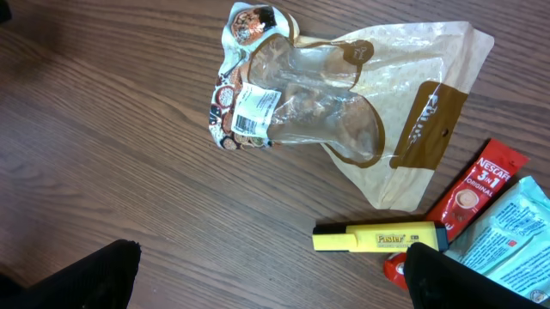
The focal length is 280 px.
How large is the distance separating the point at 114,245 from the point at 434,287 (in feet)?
0.312

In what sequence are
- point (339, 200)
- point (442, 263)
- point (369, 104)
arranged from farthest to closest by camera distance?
point (339, 200), point (369, 104), point (442, 263)

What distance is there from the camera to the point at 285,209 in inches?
11.35

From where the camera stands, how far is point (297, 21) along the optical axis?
0.248m

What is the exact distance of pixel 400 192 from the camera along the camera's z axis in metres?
0.246

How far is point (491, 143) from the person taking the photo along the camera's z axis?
224mm

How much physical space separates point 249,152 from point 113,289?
0.208m

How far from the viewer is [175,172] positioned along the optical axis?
313mm

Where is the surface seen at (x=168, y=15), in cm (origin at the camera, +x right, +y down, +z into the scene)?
(-10.3, -13.6, 27.5)

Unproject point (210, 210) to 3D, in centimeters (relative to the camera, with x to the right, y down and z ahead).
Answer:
(-6.9, 6.5, 31.2)

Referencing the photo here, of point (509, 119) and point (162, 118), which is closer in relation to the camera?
point (509, 119)

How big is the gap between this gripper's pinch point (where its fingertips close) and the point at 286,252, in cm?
21.7

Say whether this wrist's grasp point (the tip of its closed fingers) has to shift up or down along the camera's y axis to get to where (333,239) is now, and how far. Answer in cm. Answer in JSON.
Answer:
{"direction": "down", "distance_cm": 4.6}

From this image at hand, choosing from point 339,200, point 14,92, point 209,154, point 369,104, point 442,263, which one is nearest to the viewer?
point 442,263

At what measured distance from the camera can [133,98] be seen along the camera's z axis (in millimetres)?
305

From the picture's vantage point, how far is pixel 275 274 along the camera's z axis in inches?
12.14

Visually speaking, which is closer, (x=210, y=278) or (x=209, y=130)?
(x=209, y=130)

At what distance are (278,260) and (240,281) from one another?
0.186ft

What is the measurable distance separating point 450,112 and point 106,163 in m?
0.363

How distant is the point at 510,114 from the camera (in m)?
0.222

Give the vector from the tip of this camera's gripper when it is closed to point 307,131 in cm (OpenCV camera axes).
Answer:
(3.0, -5.3, 14.3)

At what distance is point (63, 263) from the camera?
395 millimetres

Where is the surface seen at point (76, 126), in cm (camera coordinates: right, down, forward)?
(-23.8, -3.2, 33.4)

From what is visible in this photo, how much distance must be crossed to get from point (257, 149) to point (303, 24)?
4.89 inches

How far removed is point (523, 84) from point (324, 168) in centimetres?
17.0

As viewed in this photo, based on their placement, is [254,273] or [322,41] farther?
[254,273]

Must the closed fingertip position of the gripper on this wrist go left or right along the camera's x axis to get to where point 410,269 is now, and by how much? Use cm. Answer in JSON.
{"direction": "right", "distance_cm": 4.6}
